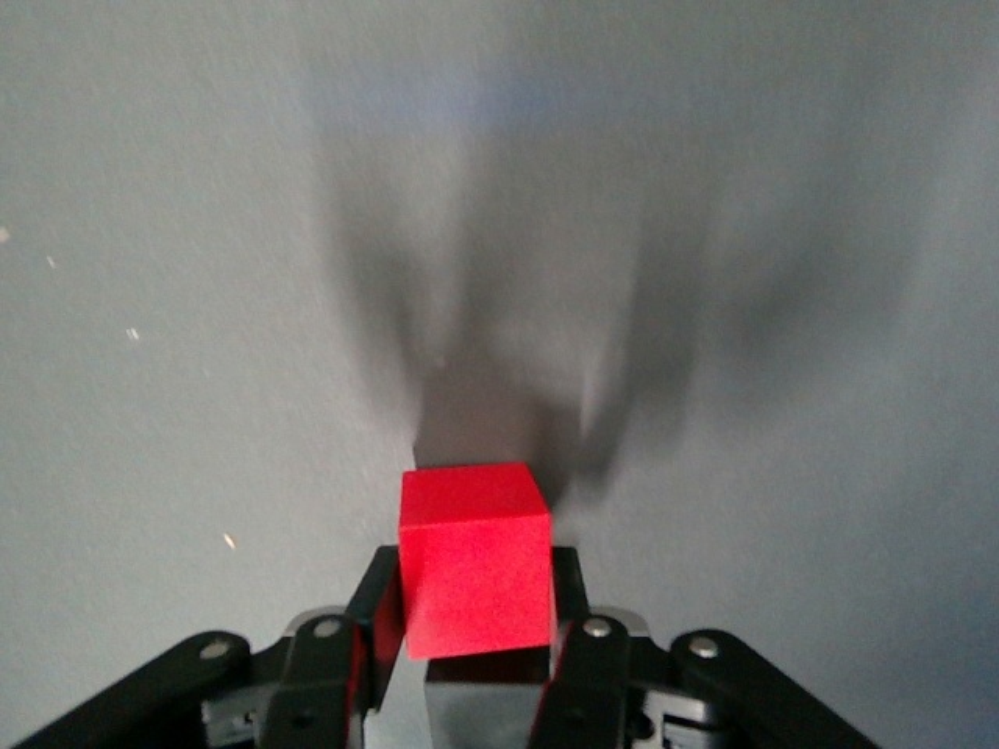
[INFO] the red cube distance to camera: 0.143m
[INFO] width (the red cube): 0.035m
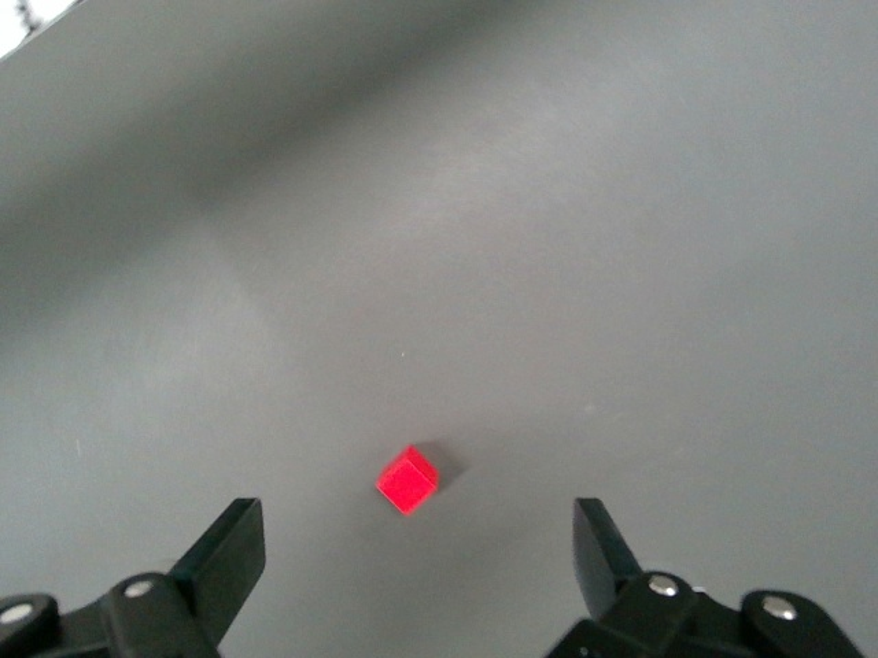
[INFO] the red cube distance to camera: 0.436m
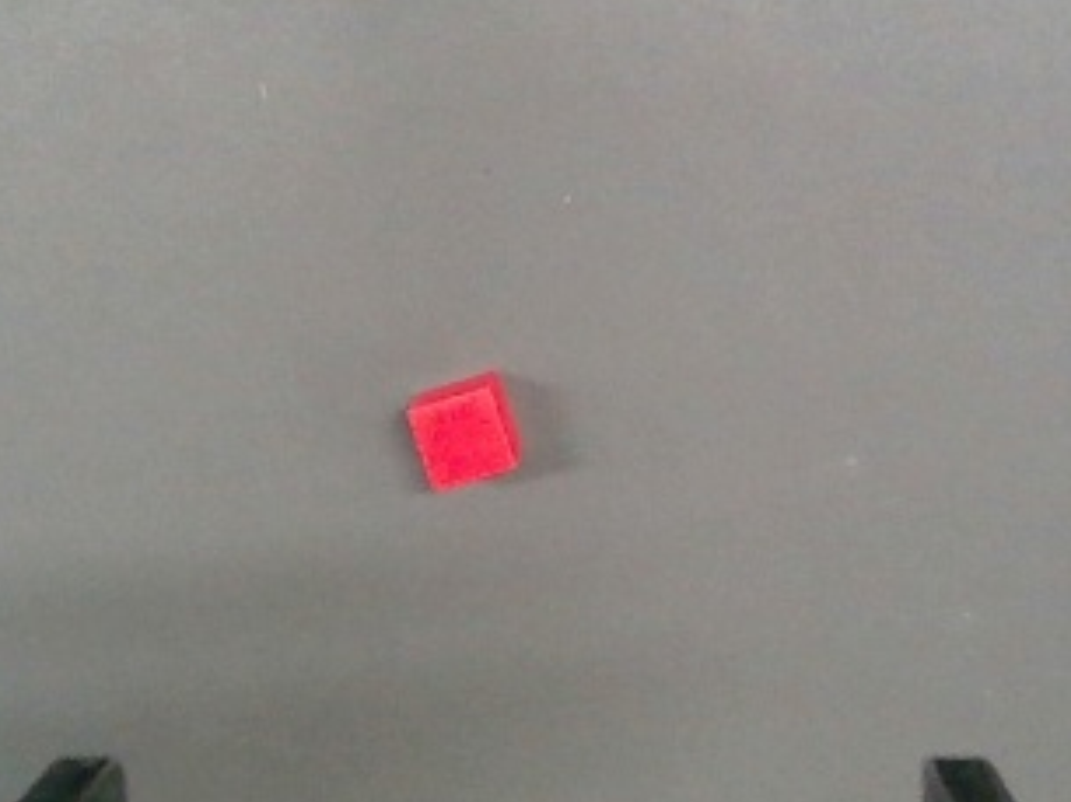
[INFO] the red cube distance to camera: 0.566m
